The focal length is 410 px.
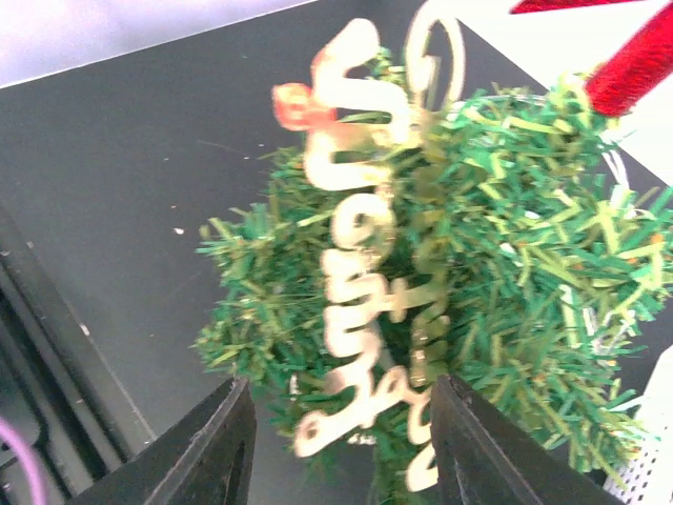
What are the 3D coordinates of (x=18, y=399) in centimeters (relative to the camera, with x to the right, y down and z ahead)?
(-22.0, 10.2, 28.6)

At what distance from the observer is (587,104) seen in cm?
9.3

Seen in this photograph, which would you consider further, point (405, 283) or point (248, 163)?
point (248, 163)

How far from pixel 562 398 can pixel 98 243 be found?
37.0 cm

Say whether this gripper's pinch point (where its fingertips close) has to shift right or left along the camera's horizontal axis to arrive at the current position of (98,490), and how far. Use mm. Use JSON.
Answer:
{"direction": "left", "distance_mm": 33}

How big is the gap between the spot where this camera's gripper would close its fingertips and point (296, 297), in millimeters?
50

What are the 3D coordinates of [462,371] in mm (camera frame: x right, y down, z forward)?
(40, 36, 125)

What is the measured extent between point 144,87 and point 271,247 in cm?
42.6

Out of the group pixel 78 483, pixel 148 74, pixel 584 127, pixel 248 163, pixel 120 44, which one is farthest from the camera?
pixel 120 44

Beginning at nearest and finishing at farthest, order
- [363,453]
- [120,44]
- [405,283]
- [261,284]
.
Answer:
1. [405,283]
2. [261,284]
3. [363,453]
4. [120,44]

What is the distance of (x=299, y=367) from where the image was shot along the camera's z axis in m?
0.141

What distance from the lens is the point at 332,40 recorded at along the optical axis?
1.923 feet

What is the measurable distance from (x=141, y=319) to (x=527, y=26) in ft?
2.185

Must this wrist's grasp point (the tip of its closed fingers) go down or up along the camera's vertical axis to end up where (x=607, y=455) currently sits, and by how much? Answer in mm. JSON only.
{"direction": "down", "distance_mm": 35}

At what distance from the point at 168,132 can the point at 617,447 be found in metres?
0.454

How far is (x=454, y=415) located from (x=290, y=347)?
0.076m

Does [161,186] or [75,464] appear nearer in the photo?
[75,464]

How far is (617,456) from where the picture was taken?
139 millimetres

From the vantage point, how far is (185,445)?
0.203 ft

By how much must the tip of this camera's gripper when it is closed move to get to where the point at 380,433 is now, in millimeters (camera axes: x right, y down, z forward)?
(13, 27, 42)

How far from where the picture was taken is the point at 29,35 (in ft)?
1.500

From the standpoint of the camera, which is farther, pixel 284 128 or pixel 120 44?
pixel 120 44

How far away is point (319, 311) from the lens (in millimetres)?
135

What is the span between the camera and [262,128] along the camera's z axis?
0.473 metres

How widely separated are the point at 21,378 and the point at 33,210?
153 millimetres

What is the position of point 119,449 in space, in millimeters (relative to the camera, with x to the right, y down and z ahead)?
(-154, 141, 294)

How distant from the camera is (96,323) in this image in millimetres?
330
